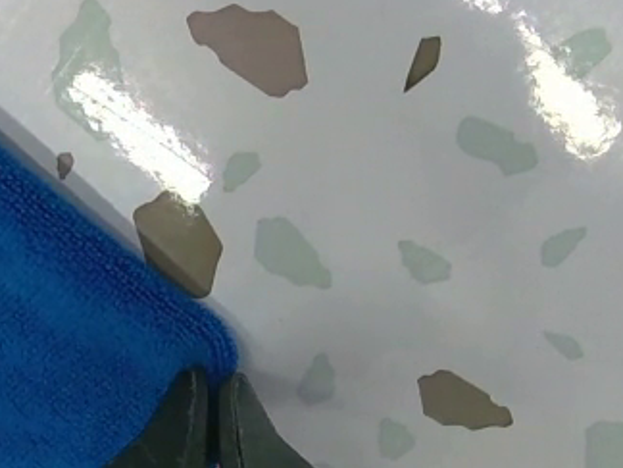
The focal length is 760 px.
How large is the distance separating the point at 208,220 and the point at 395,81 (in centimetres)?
4.0

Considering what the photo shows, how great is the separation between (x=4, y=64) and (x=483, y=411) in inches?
4.27

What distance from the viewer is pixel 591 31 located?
122mm

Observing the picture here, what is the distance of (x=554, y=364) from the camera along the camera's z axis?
0.144 m

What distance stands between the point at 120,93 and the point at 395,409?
7.9 centimetres

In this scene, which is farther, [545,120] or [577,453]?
[577,453]

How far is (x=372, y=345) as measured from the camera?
0.144 metres

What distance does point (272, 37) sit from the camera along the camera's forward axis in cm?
12.4

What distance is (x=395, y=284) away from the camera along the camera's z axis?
0.456 feet

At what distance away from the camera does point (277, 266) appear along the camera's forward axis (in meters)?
0.139

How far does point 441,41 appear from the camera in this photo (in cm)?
12.3

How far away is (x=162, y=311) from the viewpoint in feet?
0.459

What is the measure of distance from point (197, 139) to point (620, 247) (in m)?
0.074

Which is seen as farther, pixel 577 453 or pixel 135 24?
pixel 577 453

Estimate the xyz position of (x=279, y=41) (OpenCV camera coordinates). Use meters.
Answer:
(-0.005, -0.031, 0.124)

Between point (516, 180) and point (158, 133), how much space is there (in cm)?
6.1

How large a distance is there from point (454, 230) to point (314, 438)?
0.051 meters

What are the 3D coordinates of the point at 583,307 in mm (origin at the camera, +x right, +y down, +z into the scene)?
(48, 13, 139)

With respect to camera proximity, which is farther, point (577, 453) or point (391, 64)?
point (577, 453)

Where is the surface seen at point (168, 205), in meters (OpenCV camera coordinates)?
(-0.026, -0.005, 0.135)

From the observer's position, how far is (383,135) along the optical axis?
0.424ft
